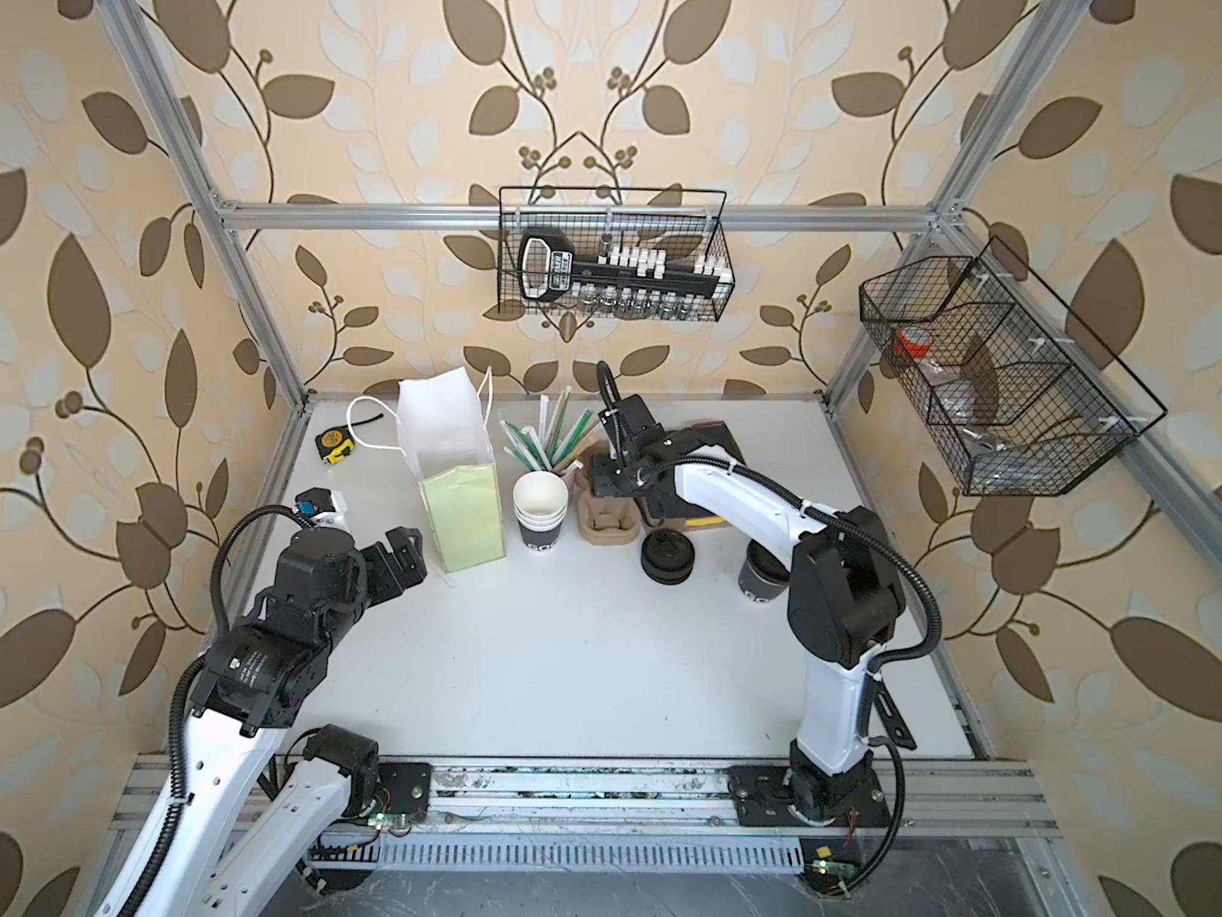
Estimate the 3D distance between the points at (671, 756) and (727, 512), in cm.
40.3
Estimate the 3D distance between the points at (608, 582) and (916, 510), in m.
0.573
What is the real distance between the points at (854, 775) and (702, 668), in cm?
24.0
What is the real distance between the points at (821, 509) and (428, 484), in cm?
47.9
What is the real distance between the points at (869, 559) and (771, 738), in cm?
41.3
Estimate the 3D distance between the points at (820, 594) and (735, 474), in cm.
15.6
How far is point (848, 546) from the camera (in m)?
0.559
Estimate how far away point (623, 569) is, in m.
0.966
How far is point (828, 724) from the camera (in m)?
0.606
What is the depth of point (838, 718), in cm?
59.0
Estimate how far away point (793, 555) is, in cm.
51.1
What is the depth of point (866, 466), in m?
1.171
